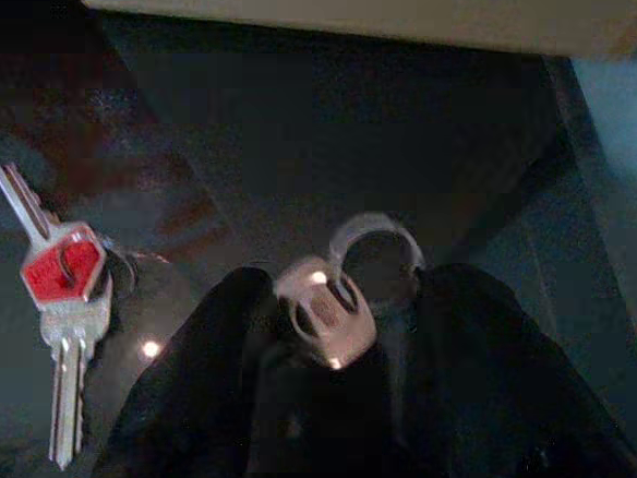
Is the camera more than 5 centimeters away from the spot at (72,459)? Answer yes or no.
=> Yes.
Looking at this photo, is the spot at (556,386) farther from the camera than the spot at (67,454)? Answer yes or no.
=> No.
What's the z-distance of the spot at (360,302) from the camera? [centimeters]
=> 10.0
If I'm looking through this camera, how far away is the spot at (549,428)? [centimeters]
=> 5.8
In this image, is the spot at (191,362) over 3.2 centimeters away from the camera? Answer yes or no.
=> Yes.
